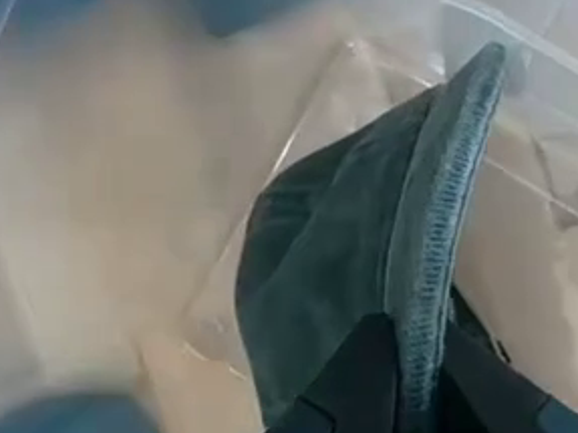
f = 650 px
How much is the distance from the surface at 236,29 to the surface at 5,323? 16.2 centimeters.
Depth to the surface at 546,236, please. 22.9 centimeters.
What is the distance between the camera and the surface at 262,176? 25.7 centimeters.
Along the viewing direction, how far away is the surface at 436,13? 23.3 centimeters.
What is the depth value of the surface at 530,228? 23.0 centimeters.
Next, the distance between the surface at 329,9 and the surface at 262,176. 6.7 centimeters.
